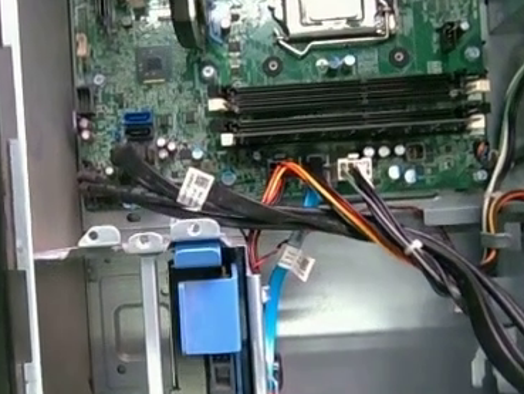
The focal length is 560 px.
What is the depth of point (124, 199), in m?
0.29
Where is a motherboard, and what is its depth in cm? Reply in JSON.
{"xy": [263, 24], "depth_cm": 33.7}
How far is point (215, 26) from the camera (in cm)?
33.5
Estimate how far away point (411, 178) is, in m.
0.33
